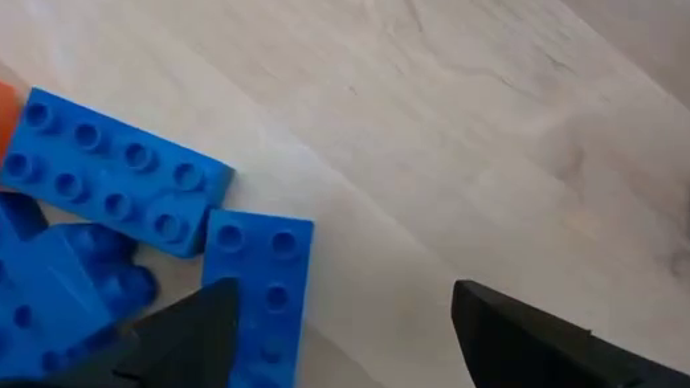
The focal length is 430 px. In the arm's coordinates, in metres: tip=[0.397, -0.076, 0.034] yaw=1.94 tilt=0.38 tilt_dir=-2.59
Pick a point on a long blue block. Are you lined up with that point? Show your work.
Long blue block: pixel (119, 184)
Where the gripper would land: (353, 273)
Gap right in the picture ≈ -0.072 m
Gap up in the picture ≈ 0.029 m
Picture right, in the arm's axes = (cos(yaw), sin(yaw)) = (cos(1.94), sin(1.94)) = (-0.361, 0.933)
Picture up, in the arm's axes = (-sin(yaw), cos(yaw)) = (-0.933, -0.361)
Move = gap right · picture right + gap up · picture up = -0.072 · (-0.361, 0.933) + 0.029 · (-0.933, -0.361) = (-0.001, -0.078) m
New position = tip + move = (0.397, -0.076) + (-0.001, -0.078) = (0.396, -0.154) m
Distance to move = √((-0.001)² + (-0.078)²) = 0.078 m
Lined up (within 0.02 m)? 0.078 ≥ 0.02, so no
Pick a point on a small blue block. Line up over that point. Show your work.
Small blue block: pixel (264, 309)
Where the gripper would land: (353, 273)
Gap right in the picture ≈ -0.027 m
Gap up in the picture ≈ -0.008 m
Picture right, in the arm's axes = (cos(yaw), sin(yaw)) = (cos(1.94), sin(1.94)) = (-0.361, 0.933)
Picture up, in the arm's axes = (-sin(yaw), cos(yaw)) = (-0.933, -0.361)
Move = gap right · picture right + gap up · picture up = -0.027 · (-0.361, 0.933) + (-0.008) · (-0.933, -0.361) = (0.017, -0.022) m
New position = tip + move = (0.397, -0.076) + (0.017, -0.022) = (0.414, -0.098) m
Distance to move = √(0.017² + (-0.022)²) = 0.028 m
Lined up already (within 0.02 m)? 0.028 ≥ 0.02, so no
